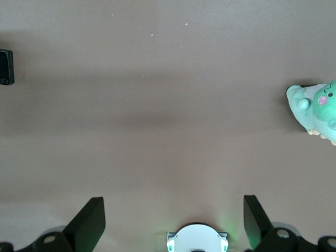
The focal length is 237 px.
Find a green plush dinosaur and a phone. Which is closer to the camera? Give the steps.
Green plush dinosaur: at (332, 110), depth ~ 42.3 cm
Phone: at (2, 66), depth ~ 55.3 cm
Compare the depths: 42.3 < 55.3
Closer to the camera: green plush dinosaur
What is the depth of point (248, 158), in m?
0.64
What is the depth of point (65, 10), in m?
0.53
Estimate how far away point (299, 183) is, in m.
0.66
